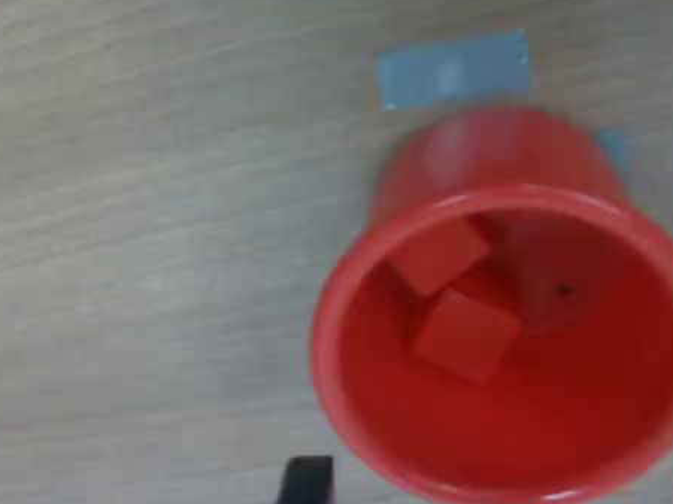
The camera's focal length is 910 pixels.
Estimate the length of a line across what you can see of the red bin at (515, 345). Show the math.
Real span ≈ 9.3 cm
Edges: (350, 447), (641, 213)
Span in the image = sqrt((641 - 350)^2 + (447 - 213)^2) = 373 px
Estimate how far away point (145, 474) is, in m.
0.334
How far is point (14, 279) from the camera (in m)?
0.300
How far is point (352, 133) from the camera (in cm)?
27.3
